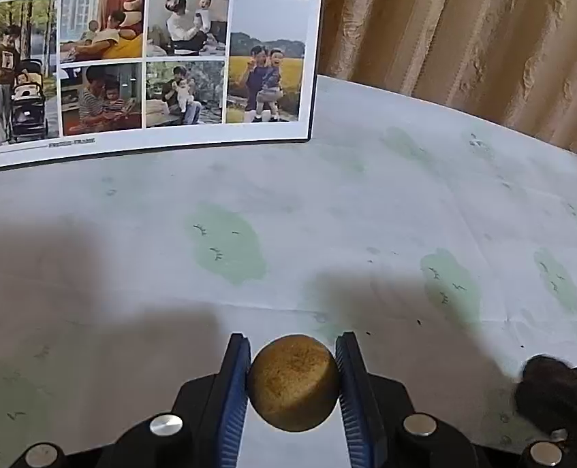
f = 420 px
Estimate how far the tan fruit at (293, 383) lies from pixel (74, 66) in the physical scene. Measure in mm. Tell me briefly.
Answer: Straight-line distance, pixel (74, 66) to the tan fruit at (293, 383): 266 millimetres.
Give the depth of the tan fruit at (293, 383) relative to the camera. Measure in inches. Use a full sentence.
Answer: The range from the camera to the tan fruit at (293, 383) is 4.0 inches.
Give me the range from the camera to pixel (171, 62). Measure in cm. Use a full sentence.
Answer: From the viewpoint of this photo, pixel (171, 62) is 28.4 centimetres away.
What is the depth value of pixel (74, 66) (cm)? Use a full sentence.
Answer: Along the camera's viewing axis, pixel (74, 66) is 25.2 centimetres out.
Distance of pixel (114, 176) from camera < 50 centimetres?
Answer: yep
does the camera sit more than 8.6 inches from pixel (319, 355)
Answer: nope
